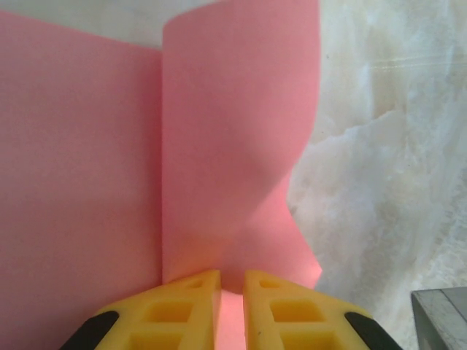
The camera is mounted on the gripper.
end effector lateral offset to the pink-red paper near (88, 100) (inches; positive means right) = -1.2
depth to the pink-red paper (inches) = 2.3
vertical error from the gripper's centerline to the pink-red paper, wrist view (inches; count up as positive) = 2.4
